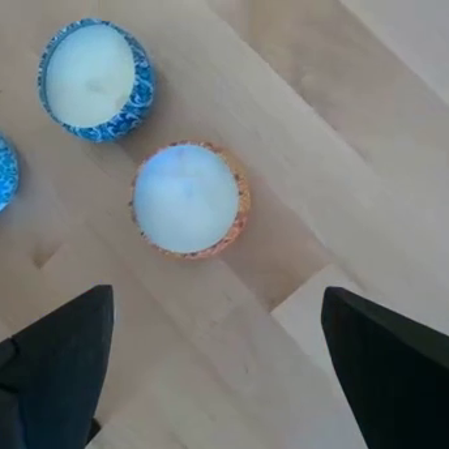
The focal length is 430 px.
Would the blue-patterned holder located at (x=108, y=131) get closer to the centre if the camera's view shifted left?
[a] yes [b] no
a

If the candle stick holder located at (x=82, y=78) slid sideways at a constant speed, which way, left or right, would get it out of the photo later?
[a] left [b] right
b

